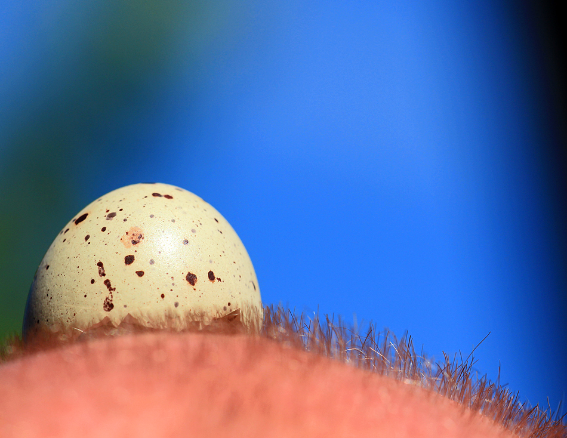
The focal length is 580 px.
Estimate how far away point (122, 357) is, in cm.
4.0
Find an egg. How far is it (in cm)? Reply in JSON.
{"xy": [142, 265], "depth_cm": 6.0}
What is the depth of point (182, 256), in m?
0.061
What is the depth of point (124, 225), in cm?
6.2
